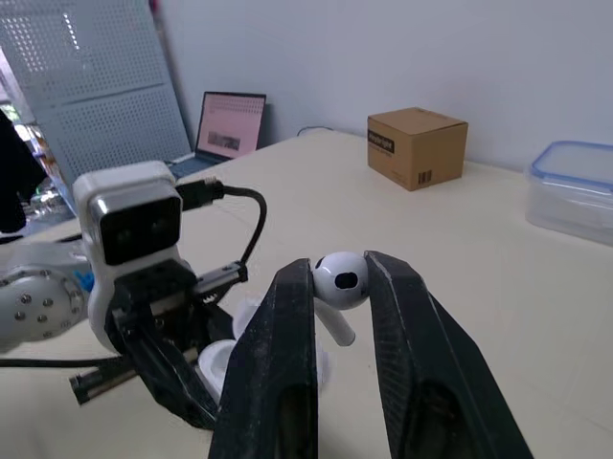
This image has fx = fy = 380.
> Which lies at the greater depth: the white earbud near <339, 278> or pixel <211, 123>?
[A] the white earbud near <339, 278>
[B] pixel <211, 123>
[B]
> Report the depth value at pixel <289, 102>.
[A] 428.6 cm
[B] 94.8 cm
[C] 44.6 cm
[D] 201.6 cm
[B]
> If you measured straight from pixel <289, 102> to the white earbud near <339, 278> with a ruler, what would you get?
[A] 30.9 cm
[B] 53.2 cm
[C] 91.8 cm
[C]
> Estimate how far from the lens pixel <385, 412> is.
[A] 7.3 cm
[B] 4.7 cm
[A]
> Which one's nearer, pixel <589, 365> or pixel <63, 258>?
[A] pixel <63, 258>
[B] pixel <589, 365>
[A]
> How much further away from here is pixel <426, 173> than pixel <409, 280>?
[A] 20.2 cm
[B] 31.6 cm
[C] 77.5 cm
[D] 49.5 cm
[D]
